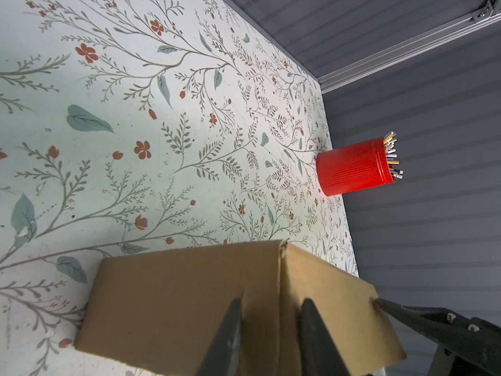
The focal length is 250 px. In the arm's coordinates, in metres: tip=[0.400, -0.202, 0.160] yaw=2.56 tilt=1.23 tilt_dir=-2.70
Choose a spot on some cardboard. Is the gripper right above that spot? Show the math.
Cardboard: at (161, 295)
Spot straight below the gripper: (260, 316)
Gap right in the image ≈ -0.002 m
Gap up in the image ≈ 0.008 m
Image right, in the arm's axes = (cos(yaw), sin(yaw)) = (cos(2.56), sin(2.56)) = (-0.836, 0.549)
Image up, in the arm's axes = (-sin(yaw), cos(yaw)) = (-0.549, -0.836)
Move = gap right × image right + gap up × image up = -0.002 × (-0.836, 0.549) + 0.008 × (-0.549, -0.836) = (-0.003, -0.008) m
New position = tip + move = (0.400, -0.202) + (-0.003, -0.008) = (0.397, -0.210) m
Length of the move = √((-0.003)² + (-0.008)²) = 0.009 m
Lined up (within 0.02 m)? 0.009 < 0.02, so yes
